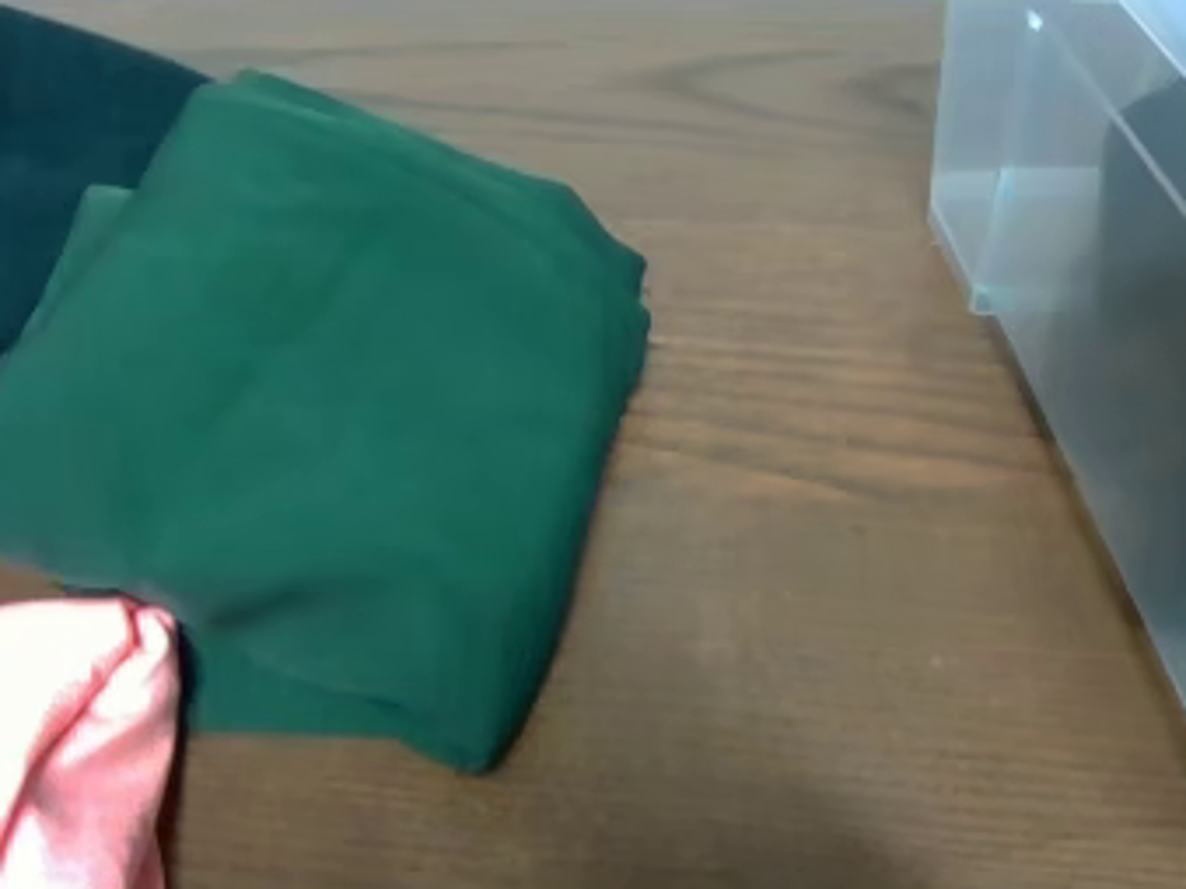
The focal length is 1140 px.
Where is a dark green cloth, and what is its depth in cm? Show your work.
Position in the image: (285, 435)
Edges: (36, 326), (583, 531)
Span in pixels = sqrt((583 - 36)^2 + (531 - 326)^2) = 584 px
Real span ≈ 12.3 cm
Depth = focal length * real span / span in pixels = 1140 * 12.3 / 584 = 24.0 cm
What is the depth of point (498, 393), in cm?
26.8
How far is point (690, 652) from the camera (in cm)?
27.7
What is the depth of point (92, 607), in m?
0.233
